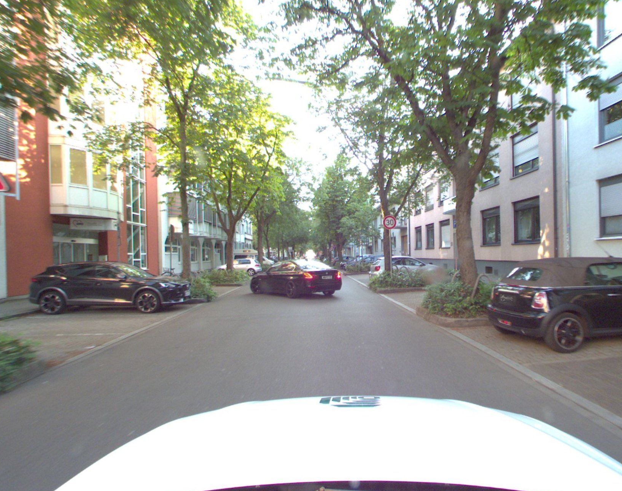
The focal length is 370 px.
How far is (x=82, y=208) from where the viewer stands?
16878 mm

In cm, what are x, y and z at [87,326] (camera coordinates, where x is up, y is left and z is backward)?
(-194, 531, -945)

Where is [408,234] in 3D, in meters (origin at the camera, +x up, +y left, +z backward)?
(1.03, -9.53, -34.70)

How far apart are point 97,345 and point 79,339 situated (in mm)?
730

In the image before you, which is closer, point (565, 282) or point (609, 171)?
point (565, 282)

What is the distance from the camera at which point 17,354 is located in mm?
5361

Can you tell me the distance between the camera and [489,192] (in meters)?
18.5

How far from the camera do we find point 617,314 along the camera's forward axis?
5308mm

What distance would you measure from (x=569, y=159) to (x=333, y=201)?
29.2 meters

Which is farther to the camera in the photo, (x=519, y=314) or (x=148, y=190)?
(x=148, y=190)

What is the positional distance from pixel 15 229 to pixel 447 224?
22.8 metres

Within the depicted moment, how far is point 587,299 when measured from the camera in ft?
17.3

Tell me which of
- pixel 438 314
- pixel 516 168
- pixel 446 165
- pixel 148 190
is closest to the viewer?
pixel 438 314

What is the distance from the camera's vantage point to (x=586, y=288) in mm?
5336

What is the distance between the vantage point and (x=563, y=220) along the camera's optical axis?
12.9m

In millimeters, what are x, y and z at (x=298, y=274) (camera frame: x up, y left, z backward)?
(-1067, 341, -13628)

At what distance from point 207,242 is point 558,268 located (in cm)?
3742

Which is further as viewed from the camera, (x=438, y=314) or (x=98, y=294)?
(x=98, y=294)

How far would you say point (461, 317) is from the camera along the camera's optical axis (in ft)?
24.4

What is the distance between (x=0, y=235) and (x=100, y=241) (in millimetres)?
7041

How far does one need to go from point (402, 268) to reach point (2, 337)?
15.6m

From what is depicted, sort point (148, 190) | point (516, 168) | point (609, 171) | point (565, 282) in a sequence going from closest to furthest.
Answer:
1. point (565, 282)
2. point (609, 171)
3. point (516, 168)
4. point (148, 190)

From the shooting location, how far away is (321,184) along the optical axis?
33859 mm
